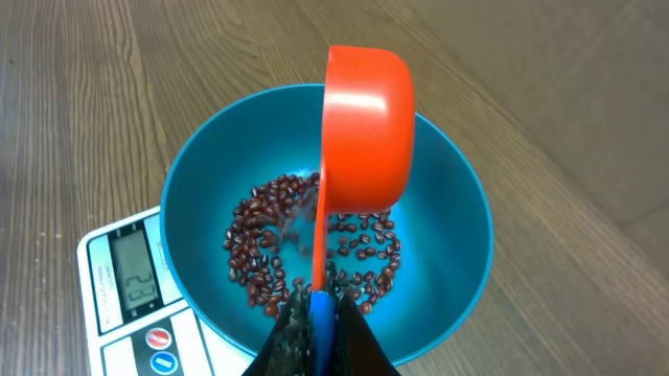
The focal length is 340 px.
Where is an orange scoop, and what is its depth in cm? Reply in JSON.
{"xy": [368, 106], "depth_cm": 10.2}
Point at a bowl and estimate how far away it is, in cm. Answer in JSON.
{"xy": [254, 144], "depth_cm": 22.4}
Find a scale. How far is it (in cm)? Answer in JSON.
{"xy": [150, 337], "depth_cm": 20.0}
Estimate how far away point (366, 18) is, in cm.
47.0
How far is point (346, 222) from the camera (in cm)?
23.5
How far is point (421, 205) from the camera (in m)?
0.227
